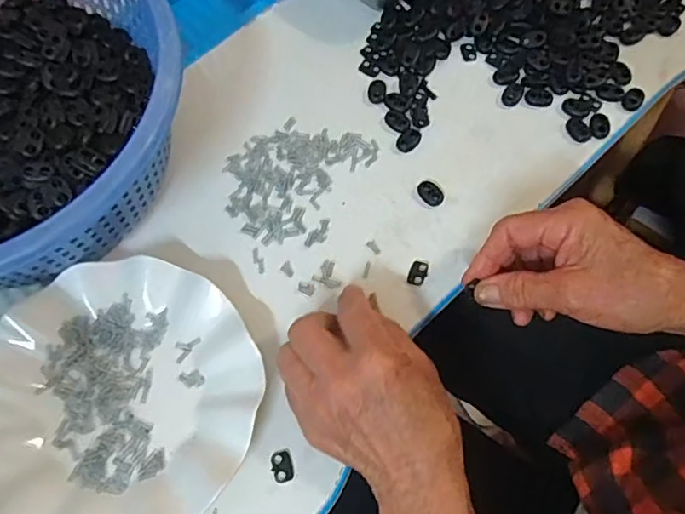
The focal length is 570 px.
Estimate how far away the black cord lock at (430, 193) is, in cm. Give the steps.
Opposite edges: (420, 182), (441, 204)
Physical size ≈ 2.2 cm
Size in the image = √((441 - 420)² + (204 - 182)²) = 30 px
Depth = focal length × physical size / size in the image = 570 × 2.2 / 30 = 41.8 cm
